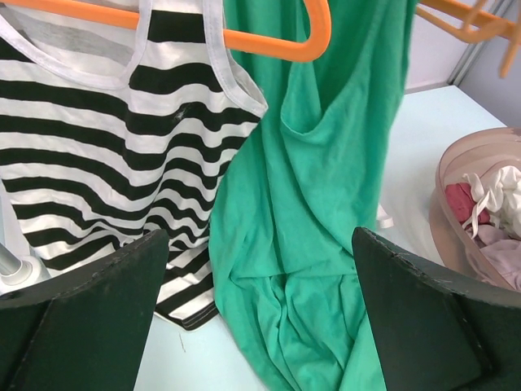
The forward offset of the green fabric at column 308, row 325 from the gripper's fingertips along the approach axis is 1.9 inches.
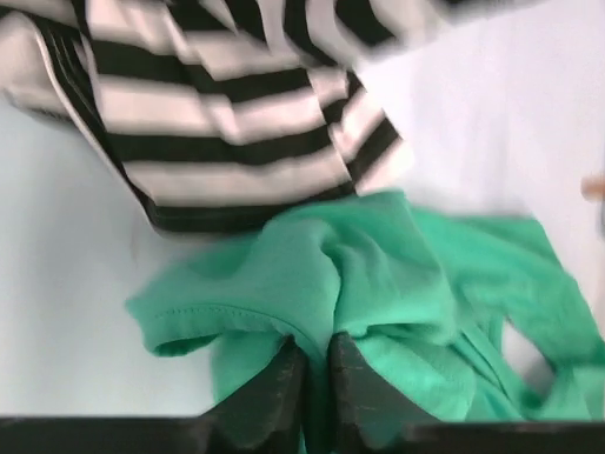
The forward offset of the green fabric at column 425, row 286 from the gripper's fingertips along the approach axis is 1.1 inches.
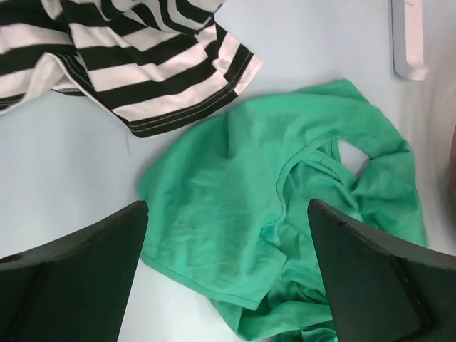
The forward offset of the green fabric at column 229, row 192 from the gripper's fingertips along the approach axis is 2.9 inches.
